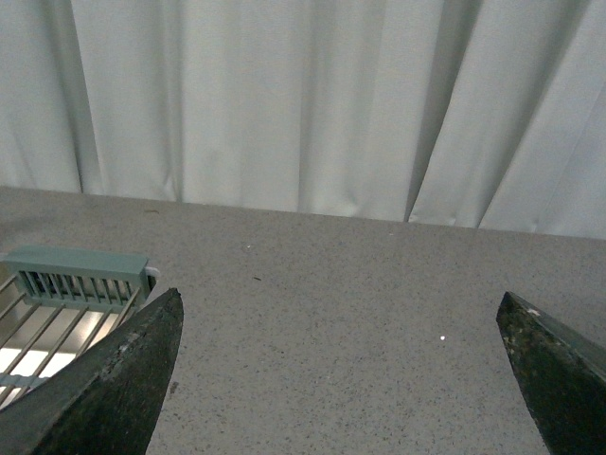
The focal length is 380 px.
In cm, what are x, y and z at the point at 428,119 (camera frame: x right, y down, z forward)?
(19.1, -17.3, 57.4)

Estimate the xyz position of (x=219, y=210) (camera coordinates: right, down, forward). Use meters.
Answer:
(-0.145, -0.039, 0.654)

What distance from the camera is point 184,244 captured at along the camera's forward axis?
57.2 centimetres

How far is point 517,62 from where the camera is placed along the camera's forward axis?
520 millimetres

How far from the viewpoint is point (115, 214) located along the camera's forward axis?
0.626m

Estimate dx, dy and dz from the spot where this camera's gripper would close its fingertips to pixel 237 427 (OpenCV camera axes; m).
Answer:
(-0.069, 0.157, 0.242)

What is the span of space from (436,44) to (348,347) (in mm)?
418

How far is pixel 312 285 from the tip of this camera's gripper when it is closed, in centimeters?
41.4

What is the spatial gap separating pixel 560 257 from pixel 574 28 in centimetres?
33.3

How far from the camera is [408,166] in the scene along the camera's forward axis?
603mm

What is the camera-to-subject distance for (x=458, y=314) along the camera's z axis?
486 millimetres

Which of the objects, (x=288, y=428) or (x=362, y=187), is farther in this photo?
(x=362, y=187)

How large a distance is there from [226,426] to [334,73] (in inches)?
18.37

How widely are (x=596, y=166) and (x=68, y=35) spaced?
0.821 metres

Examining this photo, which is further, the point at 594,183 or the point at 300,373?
the point at 594,183

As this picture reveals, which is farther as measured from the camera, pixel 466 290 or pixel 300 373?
pixel 466 290

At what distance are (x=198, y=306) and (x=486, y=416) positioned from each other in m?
0.338

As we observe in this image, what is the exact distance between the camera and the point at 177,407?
356 mm

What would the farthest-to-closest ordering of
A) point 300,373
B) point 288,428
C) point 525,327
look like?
1. point 300,373
2. point 288,428
3. point 525,327

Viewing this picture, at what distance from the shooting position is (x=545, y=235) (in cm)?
66.0

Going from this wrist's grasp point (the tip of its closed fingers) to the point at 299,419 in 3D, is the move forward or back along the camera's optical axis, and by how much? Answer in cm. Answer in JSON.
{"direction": "forward", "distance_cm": 25.3}

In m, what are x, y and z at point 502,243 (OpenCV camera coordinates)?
(0.334, 0.016, 0.630)

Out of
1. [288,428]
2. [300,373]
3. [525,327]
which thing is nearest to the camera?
[525,327]

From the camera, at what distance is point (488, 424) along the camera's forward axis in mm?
366

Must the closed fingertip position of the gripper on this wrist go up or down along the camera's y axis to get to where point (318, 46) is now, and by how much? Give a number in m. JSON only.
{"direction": "up", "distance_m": 0.282}

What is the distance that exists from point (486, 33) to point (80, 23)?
0.543 m

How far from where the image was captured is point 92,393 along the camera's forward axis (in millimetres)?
64
